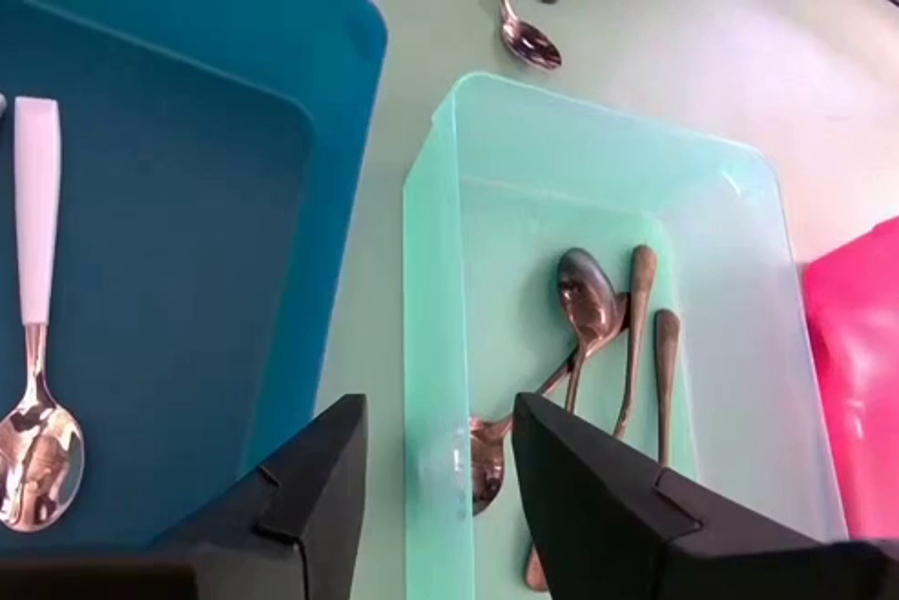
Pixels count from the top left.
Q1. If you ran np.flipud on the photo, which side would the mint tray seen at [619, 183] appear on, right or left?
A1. right

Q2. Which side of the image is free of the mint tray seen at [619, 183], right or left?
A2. left

